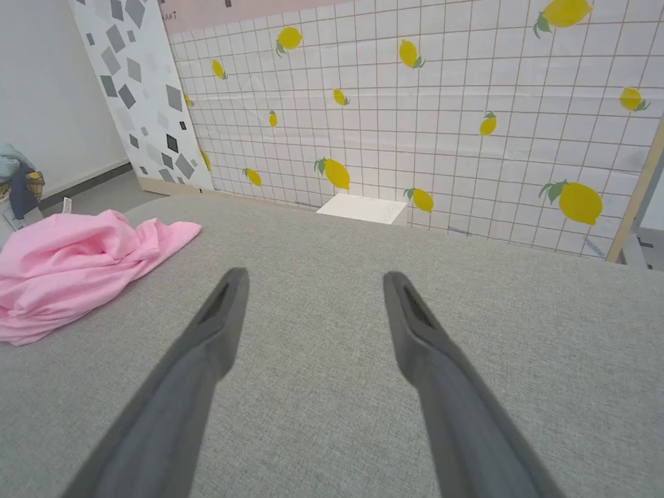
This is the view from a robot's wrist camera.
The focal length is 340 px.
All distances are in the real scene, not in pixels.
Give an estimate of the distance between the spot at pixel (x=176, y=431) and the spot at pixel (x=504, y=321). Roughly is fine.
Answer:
Around 28 cm
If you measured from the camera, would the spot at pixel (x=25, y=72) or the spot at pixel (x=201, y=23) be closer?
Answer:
The spot at pixel (x=201, y=23)
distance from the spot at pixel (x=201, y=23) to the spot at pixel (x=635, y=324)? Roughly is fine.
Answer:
Around 116 cm
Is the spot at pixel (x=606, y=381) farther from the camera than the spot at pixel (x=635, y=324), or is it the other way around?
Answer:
The spot at pixel (x=635, y=324)
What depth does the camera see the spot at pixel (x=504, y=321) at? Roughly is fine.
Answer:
Around 28 cm
